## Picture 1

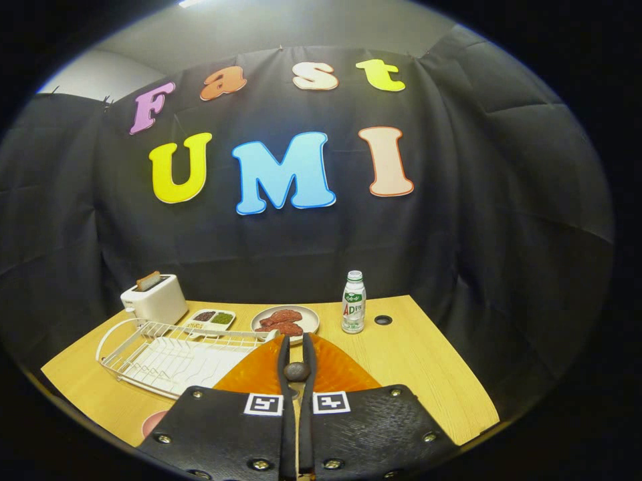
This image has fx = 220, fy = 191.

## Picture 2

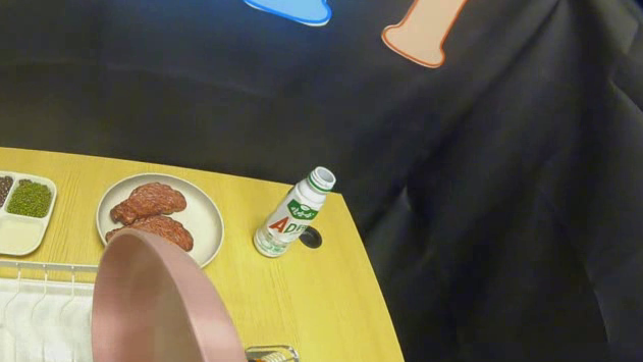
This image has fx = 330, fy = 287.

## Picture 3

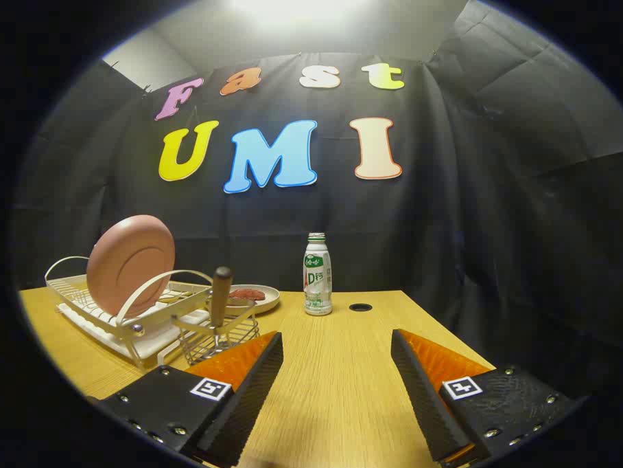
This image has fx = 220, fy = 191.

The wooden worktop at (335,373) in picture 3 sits 21.5 centimeters from the camera.
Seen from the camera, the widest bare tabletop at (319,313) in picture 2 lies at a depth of 52.0 centimeters.
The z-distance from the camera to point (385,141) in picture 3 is 70.6 centimeters.
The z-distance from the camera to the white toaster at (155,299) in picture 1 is 49.7 centimeters.
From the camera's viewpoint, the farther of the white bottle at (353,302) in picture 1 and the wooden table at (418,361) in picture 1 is the white bottle.
